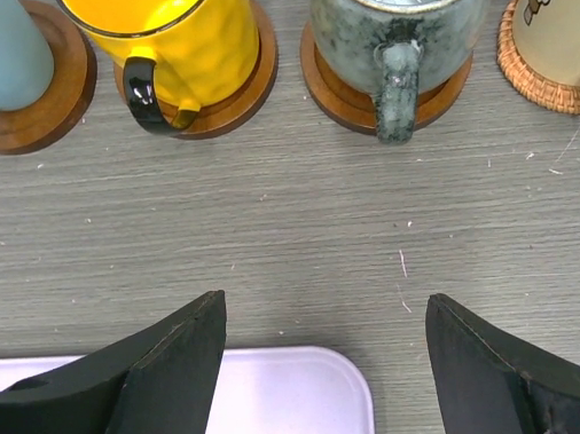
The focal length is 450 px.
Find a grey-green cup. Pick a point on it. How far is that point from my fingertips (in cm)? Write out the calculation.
Where the fingertips would meet: at (324, 303), depth ~ 14.9 cm
Grey-green cup: at (397, 31), depth ~ 20.4 cm
Forward = object depth - fingertip depth = 20.4 - 14.9 = 5.5 cm
Right of the fingertips ~ 3.2 cm
Down from the fingertips ~ -11.7 cm
Total distance = sqrt(forward**2 + right**2 + down**2) = sqrt(5.5**2 + 3.2**2 + (-11.7)**2) = 13.3 cm
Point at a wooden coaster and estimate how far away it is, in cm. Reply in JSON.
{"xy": [28, 129], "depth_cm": 29.5}
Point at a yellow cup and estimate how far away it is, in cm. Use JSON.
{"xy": [178, 29], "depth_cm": 20.8}
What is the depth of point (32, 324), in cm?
28.7
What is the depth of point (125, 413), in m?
0.08
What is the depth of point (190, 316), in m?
0.12
